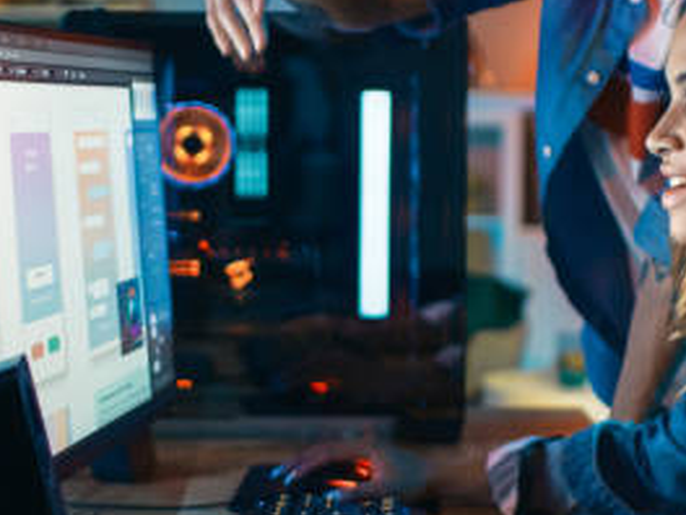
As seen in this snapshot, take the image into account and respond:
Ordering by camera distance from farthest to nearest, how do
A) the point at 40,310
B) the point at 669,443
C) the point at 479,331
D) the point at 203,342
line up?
1. the point at 479,331
2. the point at 203,342
3. the point at 669,443
4. the point at 40,310

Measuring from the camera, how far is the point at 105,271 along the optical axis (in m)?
1.00

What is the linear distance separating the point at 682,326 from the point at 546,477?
23 centimetres

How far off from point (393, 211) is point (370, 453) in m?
0.29

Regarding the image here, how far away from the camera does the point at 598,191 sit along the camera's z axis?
4.49 feet

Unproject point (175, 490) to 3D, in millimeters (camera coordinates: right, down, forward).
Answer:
(-157, 217, 1129)

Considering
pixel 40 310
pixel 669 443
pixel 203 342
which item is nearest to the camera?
pixel 40 310

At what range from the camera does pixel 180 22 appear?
49.0 inches

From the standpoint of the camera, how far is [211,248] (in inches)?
50.3

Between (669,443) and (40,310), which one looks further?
(669,443)

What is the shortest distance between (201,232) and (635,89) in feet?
1.63

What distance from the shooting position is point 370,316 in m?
1.31

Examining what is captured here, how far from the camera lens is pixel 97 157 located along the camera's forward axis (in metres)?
1.00

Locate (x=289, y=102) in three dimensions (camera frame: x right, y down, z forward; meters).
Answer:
(-0.06, -0.17, 1.28)

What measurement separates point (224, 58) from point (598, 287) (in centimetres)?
51

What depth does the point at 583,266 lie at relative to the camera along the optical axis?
1.40 metres

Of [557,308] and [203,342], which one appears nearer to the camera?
[203,342]

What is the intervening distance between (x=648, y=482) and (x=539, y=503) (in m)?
0.10

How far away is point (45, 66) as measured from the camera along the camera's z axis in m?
0.90

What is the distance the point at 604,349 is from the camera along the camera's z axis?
1447 millimetres

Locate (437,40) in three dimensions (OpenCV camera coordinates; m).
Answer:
(0.10, -0.24, 1.31)

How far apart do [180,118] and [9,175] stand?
1.46ft
